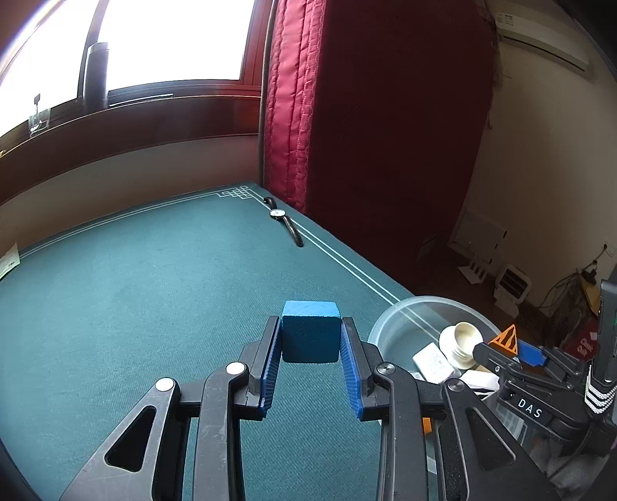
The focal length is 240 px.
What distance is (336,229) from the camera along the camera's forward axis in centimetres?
55.3

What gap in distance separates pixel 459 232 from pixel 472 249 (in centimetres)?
18.2

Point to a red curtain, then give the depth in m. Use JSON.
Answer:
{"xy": [347, 115], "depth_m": 0.403}

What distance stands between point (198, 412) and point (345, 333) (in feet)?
0.228

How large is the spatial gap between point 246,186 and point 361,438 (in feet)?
1.855

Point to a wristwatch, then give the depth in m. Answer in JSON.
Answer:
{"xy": [283, 219], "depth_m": 0.445}

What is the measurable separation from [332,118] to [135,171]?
17.50 inches

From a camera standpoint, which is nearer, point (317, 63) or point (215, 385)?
point (215, 385)

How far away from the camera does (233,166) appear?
0.573 meters

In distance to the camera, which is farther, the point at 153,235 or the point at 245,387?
the point at 153,235

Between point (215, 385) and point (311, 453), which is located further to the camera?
point (311, 453)

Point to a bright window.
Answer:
[154,39]

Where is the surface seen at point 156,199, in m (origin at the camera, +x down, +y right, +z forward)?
(-0.148, -0.366, 0.473)

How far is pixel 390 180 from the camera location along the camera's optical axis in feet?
2.004

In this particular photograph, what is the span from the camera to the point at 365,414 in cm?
6.3

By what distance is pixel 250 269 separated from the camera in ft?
1.055

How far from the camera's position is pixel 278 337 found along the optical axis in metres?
0.102

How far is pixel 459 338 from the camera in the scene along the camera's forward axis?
0.245 m

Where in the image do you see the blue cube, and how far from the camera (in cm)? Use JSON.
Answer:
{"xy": [310, 337], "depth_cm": 10.9}

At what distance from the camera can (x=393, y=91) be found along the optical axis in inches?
17.18

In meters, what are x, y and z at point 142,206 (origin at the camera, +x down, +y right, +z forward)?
(-0.119, -0.364, 0.417)

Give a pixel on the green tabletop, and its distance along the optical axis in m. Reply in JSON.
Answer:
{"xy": [135, 289], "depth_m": 0.250}
